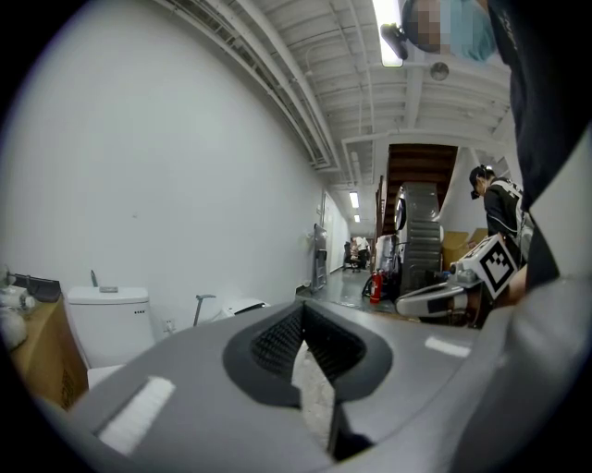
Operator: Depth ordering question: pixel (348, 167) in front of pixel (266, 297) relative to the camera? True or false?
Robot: False.
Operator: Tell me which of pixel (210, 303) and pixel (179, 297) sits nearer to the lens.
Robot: pixel (179, 297)
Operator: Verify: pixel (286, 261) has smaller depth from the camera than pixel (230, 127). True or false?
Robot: False.
